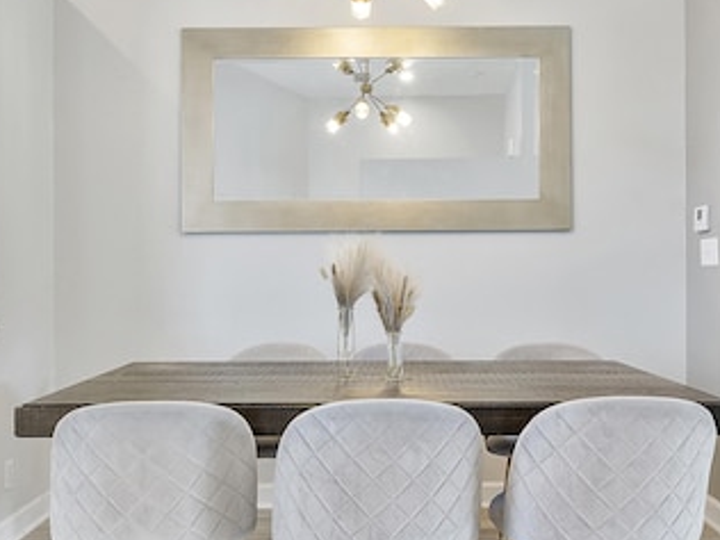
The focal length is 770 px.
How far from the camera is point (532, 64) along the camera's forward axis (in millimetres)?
3701

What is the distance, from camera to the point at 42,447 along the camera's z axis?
3586mm

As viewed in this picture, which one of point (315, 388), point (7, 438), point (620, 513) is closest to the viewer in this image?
point (620, 513)

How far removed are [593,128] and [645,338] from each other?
3.40 ft

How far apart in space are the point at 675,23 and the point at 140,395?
301 centimetres

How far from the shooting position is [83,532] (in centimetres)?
184

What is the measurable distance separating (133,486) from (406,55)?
2525 mm

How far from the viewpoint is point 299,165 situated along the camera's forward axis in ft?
12.1

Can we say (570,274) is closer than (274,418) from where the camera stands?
No

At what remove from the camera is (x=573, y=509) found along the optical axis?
6.10 ft

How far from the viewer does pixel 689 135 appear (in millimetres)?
3648

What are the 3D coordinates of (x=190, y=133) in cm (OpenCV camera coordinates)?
(-81, -65, 371)

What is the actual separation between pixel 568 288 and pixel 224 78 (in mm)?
1939

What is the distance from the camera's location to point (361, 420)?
1759 mm

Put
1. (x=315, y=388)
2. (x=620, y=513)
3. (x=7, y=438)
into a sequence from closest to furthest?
(x=620, y=513), (x=315, y=388), (x=7, y=438)

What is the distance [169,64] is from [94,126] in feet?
1.54

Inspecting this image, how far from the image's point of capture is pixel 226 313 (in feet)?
12.3

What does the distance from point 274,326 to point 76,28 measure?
1724 mm

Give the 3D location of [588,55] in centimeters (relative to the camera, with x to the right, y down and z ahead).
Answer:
(110, -103, 370)

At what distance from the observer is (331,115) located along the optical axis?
3719 mm

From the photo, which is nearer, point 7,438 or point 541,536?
point 541,536

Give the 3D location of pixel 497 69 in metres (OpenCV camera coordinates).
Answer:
(0.66, -0.96, 3.69)

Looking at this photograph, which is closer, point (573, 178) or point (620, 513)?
point (620, 513)
